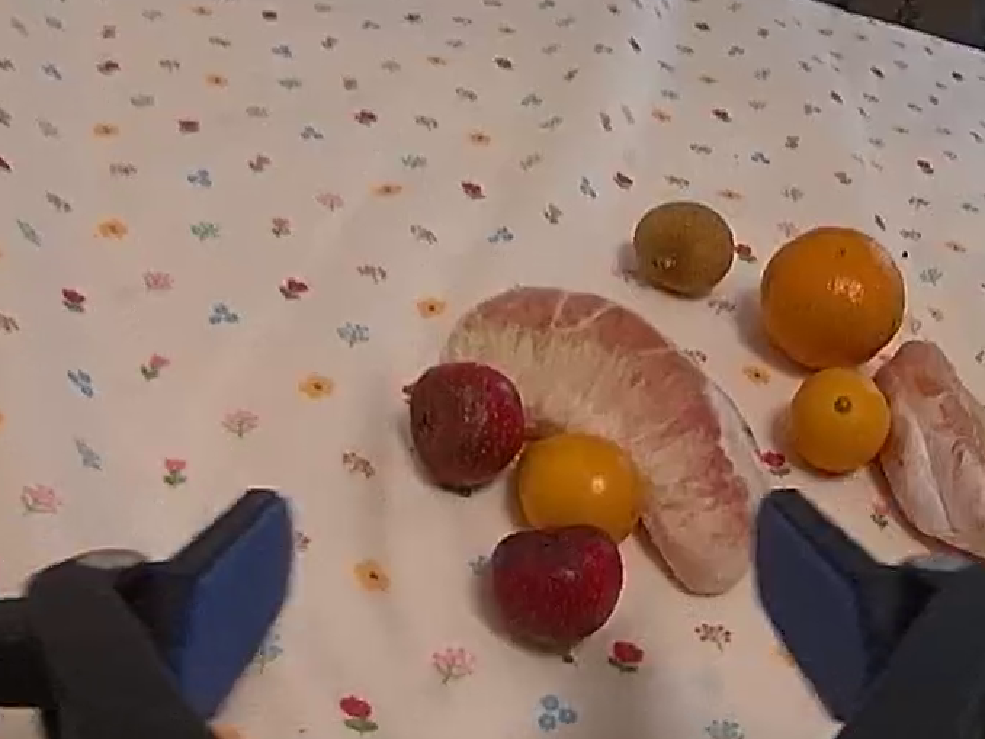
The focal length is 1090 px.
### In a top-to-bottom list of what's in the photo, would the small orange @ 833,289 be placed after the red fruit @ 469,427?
No.

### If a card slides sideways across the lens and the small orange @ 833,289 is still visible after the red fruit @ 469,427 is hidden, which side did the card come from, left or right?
Left.

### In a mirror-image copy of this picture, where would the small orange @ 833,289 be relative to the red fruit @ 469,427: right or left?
Left.

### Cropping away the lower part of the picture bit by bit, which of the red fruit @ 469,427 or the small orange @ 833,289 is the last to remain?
The small orange.

